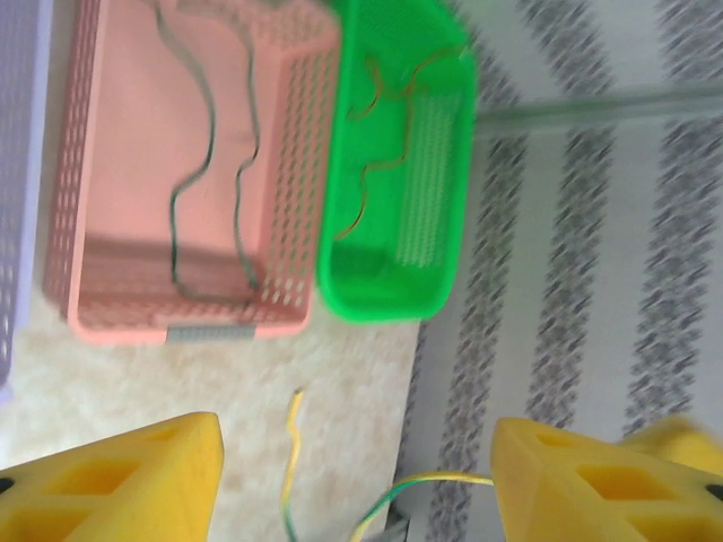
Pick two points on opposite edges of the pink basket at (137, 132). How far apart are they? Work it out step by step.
Physical size ≈ 21.1 cm
Opposite edges: (60, 155), (323, 185)
Apparent size = √((323 − 60)² + (185 − 155)²) = 265 px
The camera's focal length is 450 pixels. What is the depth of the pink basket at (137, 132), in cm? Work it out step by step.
Depth = focal length × physical size / apparent size = 450 × 21.1 / 265 = 35.8 cm
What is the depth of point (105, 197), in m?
0.35
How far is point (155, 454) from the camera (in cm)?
7.2
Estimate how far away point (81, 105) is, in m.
0.28
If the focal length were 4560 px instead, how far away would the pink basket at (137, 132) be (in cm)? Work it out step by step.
Depth = focal length × physical size / apparent size = 4560 × 21.1 / 265 = 363.1 cm
